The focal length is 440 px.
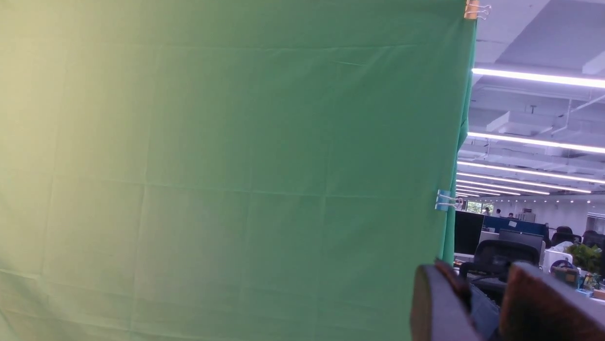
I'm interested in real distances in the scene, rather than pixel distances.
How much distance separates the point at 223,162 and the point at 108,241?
23.8cm

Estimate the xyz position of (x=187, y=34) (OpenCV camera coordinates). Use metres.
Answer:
(-0.185, -0.218, 0.727)

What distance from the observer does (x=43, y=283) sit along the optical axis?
774 mm

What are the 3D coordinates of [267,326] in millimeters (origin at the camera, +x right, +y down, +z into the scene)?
(-57, 254, 723)

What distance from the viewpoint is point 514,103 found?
543.4 centimetres

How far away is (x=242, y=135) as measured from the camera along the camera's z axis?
2.359ft

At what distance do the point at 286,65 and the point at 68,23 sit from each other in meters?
0.377

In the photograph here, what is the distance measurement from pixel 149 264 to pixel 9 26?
473 mm

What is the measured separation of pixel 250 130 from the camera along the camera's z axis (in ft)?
2.346

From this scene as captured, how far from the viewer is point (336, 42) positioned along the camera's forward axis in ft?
2.281

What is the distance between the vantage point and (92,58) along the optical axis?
750 mm

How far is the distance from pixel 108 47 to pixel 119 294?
412 millimetres

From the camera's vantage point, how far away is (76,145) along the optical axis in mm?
755

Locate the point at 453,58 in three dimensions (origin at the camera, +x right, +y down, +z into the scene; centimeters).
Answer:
(22.9, -16.9, 67.4)

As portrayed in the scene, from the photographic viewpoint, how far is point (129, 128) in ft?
2.436

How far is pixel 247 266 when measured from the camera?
0.726m

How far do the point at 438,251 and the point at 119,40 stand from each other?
24.14 inches

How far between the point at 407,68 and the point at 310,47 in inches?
6.12
